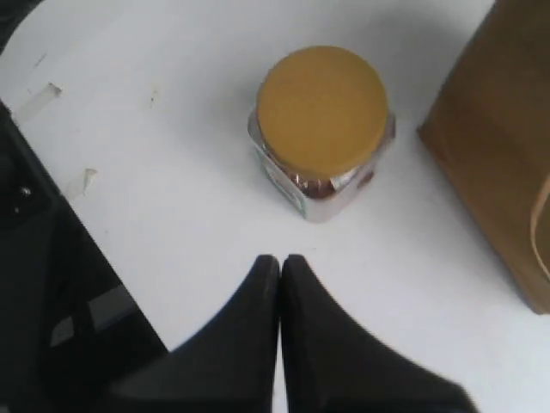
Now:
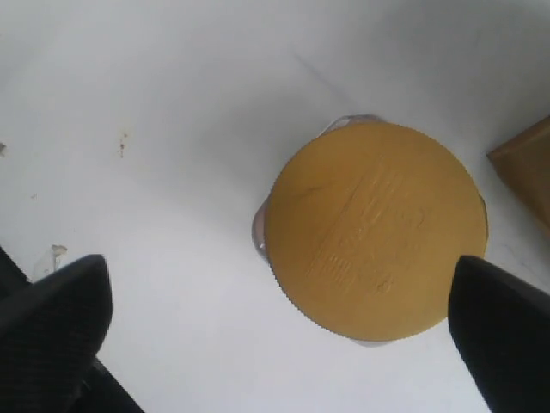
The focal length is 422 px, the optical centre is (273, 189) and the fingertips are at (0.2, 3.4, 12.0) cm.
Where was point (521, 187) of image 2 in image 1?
[436, 146]
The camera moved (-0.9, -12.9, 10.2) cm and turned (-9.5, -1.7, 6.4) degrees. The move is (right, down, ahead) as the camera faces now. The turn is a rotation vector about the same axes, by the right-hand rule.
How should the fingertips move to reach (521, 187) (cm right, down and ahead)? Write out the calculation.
Match in image 1: (436, 146)
Lens distortion: small
Corrected for the turn = (436, 146) rotated by (9.5, 1.7, -6.4) degrees = (447, 53)
Disparity in y = 53 − 187 = -134 px
Pixels from centre = 53 − 189 = -136 px
Depth = (focal length × move down − pixels from centre × move ahead) ÷ disparity = (422 × (-12.9) − (-136) × 10.2) ÷ (-134) = (-5443.8 − (-1387.2)) ÷ (-134) = -4056.6 ÷ (-134) = 30.3 cm
Right of the camera ≈ 17.6 cm
Down from the camera ≈ -0.2 cm
From the fingertips = (right, down, depth) − fingertips = (17.6, -0.2, 30.3) − (0.2, 3.4, 12.0) = (17.4, -3.6, 18.3) cm
Between the fingers? no
